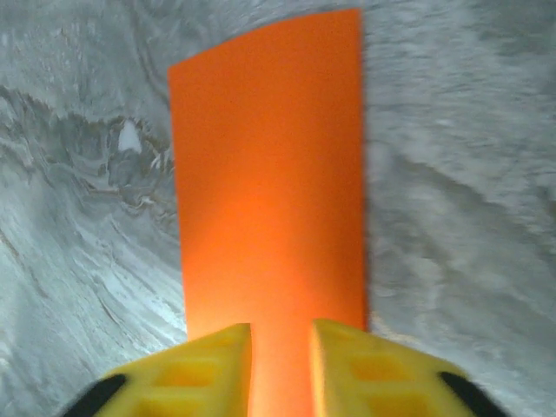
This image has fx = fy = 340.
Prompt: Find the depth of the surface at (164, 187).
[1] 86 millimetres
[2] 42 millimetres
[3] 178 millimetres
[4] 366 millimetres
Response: [3] 178 millimetres

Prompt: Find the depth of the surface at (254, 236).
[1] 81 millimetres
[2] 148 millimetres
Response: [2] 148 millimetres

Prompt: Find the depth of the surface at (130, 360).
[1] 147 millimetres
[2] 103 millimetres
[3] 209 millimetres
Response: [3] 209 millimetres

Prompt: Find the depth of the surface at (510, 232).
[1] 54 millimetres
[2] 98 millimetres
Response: [2] 98 millimetres

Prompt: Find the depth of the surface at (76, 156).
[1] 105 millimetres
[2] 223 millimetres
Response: [2] 223 millimetres

